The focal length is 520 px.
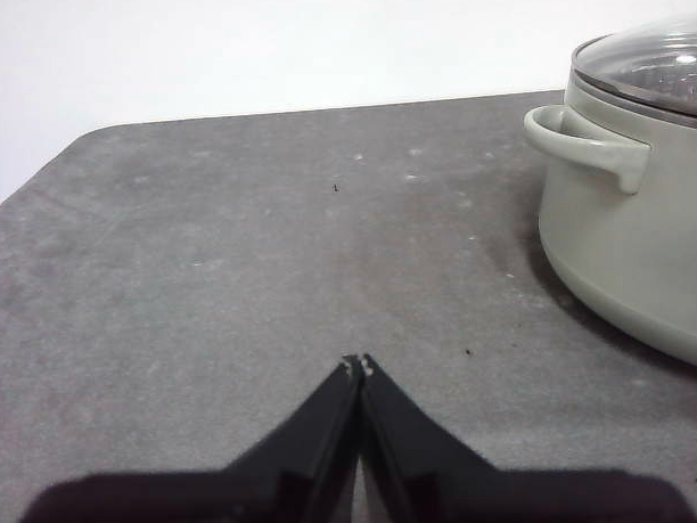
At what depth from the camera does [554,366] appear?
29.4 cm

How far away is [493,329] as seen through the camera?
32.4cm

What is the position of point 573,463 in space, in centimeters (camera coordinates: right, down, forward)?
(10.6, 9.5, 24.1)

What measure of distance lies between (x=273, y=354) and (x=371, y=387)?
0.219 meters

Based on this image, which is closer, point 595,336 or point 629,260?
point 629,260

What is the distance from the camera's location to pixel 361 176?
1.785 feet

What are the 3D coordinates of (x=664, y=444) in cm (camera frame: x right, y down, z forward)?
(15.1, 8.8, 24.5)

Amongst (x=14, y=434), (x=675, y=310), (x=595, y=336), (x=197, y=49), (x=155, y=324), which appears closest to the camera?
(x=675, y=310)

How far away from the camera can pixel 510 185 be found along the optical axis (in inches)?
19.50

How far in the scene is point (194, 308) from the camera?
36.7cm

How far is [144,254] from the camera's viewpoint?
43.6 centimetres

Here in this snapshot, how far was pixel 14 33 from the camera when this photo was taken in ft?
2.228

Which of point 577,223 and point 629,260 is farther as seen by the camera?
point 577,223

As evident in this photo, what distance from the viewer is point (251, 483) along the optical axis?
0.056 metres

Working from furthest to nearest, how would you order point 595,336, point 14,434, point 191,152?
point 191,152, point 595,336, point 14,434

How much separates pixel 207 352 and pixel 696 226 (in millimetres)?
272

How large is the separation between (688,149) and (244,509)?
245mm

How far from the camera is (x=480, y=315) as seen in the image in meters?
0.338

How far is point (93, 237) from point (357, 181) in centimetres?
25.1

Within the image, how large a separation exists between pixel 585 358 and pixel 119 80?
2.257 feet

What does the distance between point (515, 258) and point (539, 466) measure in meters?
0.182

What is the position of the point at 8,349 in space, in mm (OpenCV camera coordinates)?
(-222, 58, 343)

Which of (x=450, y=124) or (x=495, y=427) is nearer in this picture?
(x=495, y=427)
